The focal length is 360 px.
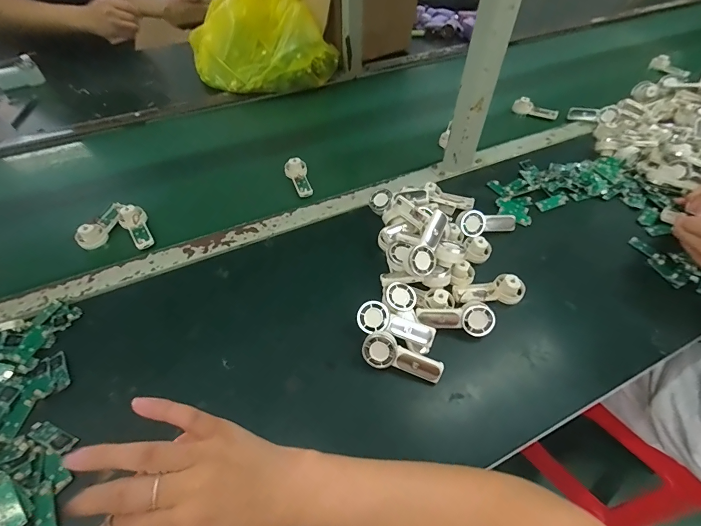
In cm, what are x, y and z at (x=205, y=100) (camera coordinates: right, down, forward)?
(-32.7, -36.7, 81.5)

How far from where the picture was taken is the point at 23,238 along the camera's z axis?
0.68 metres

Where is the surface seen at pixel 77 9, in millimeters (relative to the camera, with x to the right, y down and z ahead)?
(-808, -750, 1064)

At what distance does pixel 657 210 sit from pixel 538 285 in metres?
0.28

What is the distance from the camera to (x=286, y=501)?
233mm

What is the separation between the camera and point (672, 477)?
0.66m

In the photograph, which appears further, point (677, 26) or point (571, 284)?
point (677, 26)

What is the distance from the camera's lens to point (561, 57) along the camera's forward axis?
1.04 meters

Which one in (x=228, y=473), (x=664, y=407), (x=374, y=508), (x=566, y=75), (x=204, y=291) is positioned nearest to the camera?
(x=228, y=473)

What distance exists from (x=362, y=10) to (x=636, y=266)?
0.75 meters

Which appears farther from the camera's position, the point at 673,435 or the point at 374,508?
the point at 673,435

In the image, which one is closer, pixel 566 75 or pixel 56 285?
pixel 56 285

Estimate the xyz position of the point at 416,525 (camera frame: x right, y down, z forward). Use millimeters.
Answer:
(45, 178, 245)

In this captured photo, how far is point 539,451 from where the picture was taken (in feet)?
3.06

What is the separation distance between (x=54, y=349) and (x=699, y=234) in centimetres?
83.2

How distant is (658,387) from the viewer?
0.55m

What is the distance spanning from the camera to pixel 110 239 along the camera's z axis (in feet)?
1.86

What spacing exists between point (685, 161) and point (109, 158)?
3.615 ft

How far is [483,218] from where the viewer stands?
0.55m

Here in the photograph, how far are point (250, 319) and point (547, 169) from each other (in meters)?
0.58

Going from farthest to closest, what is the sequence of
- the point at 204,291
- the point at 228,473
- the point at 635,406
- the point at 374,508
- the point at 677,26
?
the point at 677,26, the point at 635,406, the point at 204,291, the point at 374,508, the point at 228,473

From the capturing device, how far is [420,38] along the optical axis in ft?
3.45

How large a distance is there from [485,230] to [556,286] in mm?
126
